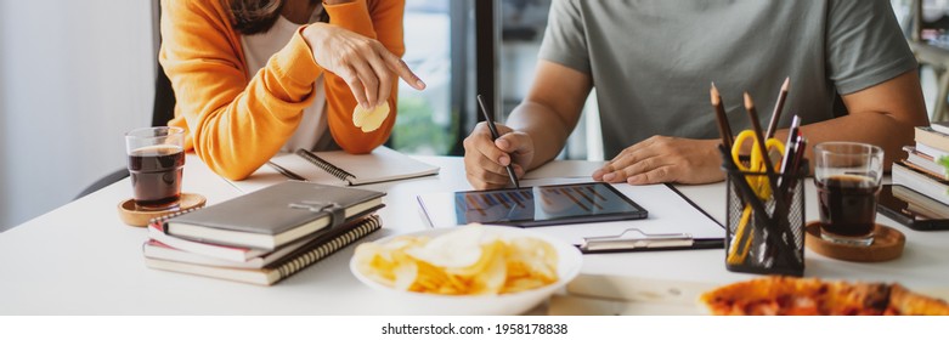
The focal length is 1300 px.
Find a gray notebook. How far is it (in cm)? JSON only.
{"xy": [275, 215], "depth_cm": 146.0}
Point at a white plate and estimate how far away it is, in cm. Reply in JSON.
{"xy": [481, 301], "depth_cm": 127.1}
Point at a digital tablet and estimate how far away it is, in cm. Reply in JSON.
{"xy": [532, 207], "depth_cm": 168.2}
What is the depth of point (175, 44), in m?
2.04
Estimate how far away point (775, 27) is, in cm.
215.0
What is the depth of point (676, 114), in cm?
226.9
